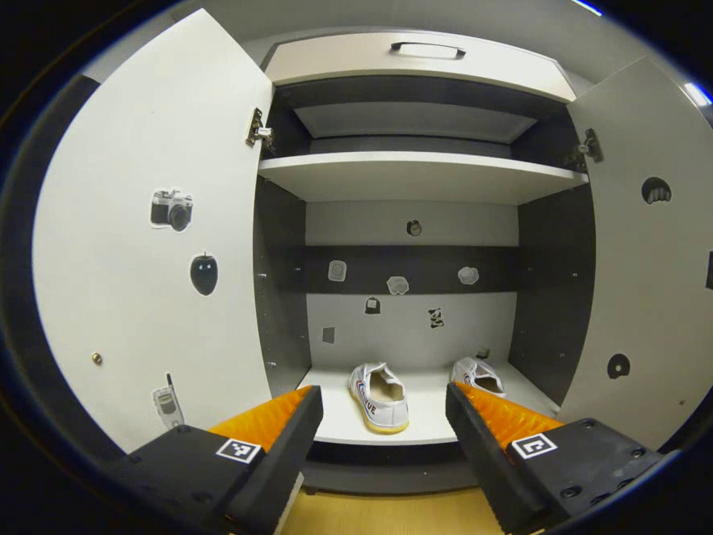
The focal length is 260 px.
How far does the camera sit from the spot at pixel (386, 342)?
Somewhere near 57.4 centimeters.

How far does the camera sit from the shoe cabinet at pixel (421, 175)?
Somewhere near 36.6 centimeters.

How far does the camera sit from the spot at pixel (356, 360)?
Somewhere near 58.4 centimeters.

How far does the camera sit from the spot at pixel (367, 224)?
Somewhere near 56.7 centimeters.

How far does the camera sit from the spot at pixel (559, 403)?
Somewhere near 28.0 centimeters.

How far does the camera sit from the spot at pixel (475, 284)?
Somewhere near 54.4 centimeters.

